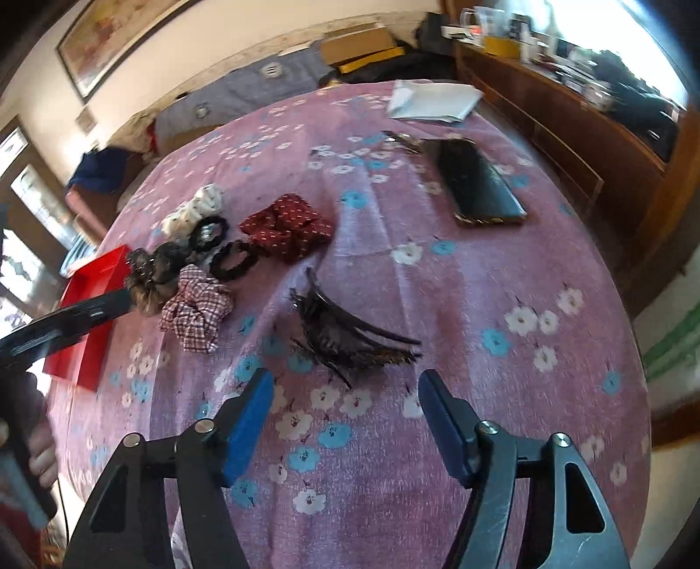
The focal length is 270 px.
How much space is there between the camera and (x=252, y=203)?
1.061 ft

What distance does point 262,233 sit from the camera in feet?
0.75

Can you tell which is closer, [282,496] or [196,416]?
[282,496]

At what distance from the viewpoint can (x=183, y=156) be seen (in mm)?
564

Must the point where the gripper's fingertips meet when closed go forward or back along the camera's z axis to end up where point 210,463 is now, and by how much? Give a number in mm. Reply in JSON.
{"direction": "back", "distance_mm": 70}

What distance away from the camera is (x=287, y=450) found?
0.544 feet

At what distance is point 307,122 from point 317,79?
115.4cm

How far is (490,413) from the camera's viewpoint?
0.15 metres

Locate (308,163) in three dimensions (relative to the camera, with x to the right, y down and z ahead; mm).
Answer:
(-53, -196, 340)

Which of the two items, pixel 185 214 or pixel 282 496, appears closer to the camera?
pixel 282 496

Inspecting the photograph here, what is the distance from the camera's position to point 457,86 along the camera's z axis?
0.39 meters

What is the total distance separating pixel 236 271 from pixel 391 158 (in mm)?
233

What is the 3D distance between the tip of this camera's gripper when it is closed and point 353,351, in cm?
4.5

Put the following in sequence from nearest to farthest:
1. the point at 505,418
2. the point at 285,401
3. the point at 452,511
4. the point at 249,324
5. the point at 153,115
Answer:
1. the point at 452,511
2. the point at 505,418
3. the point at 285,401
4. the point at 249,324
5. the point at 153,115

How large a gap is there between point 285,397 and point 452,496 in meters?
0.14

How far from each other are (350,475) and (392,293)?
0.456 ft

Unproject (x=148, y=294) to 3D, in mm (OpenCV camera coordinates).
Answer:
(-223, -8, 245)

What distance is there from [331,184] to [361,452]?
0.916 ft

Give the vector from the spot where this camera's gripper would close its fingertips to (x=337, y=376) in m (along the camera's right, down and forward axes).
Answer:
(-0.007, 0.017, 0.059)

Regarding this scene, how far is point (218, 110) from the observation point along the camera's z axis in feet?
4.18

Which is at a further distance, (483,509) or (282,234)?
(282,234)

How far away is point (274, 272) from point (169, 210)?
0.33m

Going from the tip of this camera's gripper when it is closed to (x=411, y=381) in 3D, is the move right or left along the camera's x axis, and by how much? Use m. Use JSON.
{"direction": "right", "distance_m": 0.044}

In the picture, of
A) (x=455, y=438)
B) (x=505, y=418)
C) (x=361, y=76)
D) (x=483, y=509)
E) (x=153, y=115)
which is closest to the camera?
(x=483, y=509)

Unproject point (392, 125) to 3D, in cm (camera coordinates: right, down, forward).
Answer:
(7.3, -27.9, 35.5)

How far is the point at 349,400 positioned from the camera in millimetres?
177

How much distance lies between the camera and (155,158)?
1.49m
